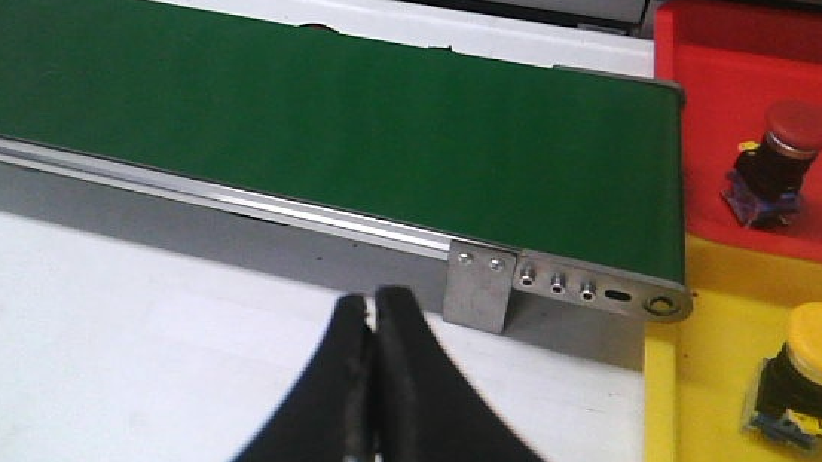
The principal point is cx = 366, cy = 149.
Question: Along the camera's axes (x right, y down, z forward), how many centimetres is the metal bracket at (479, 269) from the gripper's fingertips in x, in y, and in z? Make each value positive if it lies on that axis's positive side of the fingertips.
Answer: [5.3, 2.8, 24.7]

